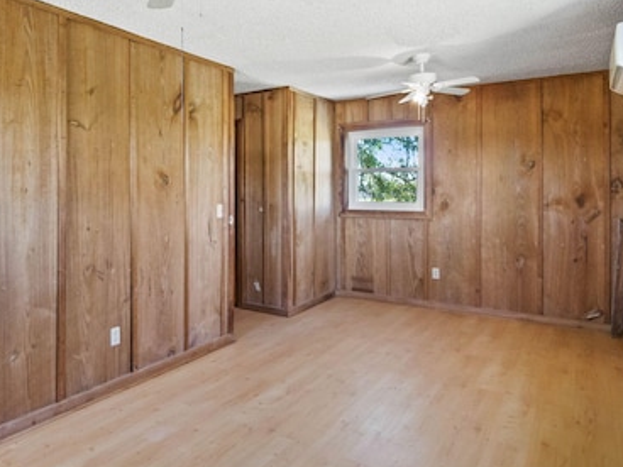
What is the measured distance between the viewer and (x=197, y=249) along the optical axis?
3.83 meters

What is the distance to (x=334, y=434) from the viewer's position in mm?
2640

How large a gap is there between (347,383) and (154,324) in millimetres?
1433

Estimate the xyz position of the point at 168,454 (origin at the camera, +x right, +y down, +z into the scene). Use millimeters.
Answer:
(-725, 1102, 2349)

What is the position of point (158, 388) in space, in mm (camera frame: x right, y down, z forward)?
(-1045, 1043, 3153)

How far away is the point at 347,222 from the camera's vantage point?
237 inches

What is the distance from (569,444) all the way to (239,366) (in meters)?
2.10

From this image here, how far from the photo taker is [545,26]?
3.34m

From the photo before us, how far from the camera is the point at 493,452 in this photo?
2.52 m

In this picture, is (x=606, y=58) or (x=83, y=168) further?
(x=606, y=58)

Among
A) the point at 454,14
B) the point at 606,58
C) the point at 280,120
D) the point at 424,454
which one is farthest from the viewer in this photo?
the point at 280,120

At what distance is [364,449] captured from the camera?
2.50 metres

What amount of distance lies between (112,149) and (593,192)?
14.1 ft

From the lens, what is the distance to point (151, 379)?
3.30 m

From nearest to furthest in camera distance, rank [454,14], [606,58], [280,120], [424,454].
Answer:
[424,454] → [454,14] → [606,58] → [280,120]

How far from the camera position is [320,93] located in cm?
553

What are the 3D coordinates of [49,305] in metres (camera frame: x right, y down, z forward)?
(-1.55, 0.42, 2.67)

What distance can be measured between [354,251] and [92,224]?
11.9ft

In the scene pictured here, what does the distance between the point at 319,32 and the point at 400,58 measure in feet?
3.17

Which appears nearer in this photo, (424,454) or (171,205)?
(424,454)

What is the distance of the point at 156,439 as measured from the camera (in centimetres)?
249

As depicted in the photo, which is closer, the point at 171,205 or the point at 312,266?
the point at 171,205

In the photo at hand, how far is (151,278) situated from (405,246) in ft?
10.5
